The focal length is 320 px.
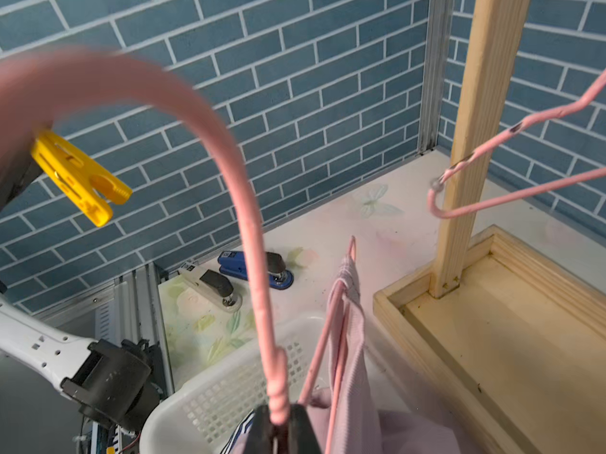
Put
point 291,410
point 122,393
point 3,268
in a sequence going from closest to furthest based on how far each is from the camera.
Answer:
point 291,410
point 122,393
point 3,268

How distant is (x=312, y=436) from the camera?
7.9 centimetres

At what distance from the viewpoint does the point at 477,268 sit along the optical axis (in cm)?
56.1

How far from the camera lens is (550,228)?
0.610m

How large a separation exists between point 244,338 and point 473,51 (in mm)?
464

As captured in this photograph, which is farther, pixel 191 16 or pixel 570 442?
pixel 191 16

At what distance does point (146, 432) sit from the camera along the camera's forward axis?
13.50 inches

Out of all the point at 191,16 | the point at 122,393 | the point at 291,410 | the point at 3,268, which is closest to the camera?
the point at 291,410

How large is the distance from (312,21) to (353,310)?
1.813 ft

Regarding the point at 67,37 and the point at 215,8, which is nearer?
the point at 67,37

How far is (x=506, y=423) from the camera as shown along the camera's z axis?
1.334ft

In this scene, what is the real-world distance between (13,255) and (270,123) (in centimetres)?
53.5

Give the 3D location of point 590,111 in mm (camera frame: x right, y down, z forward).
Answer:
(444, -168, 552)

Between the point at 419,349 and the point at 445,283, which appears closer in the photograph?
the point at 419,349

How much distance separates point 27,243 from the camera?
54.2 cm

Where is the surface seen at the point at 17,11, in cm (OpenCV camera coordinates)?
(-37.3, -26.2, 39.2)

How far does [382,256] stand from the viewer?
2.010 ft

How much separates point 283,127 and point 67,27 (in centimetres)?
38.1

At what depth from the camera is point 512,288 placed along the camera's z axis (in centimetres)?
53.1

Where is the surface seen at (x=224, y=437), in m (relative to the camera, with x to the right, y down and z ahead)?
(-0.106, 0.265, 0.420)

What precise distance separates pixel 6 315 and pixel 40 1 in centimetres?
37.9

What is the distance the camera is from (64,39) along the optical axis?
1.412ft

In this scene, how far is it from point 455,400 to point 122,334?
53.7 cm
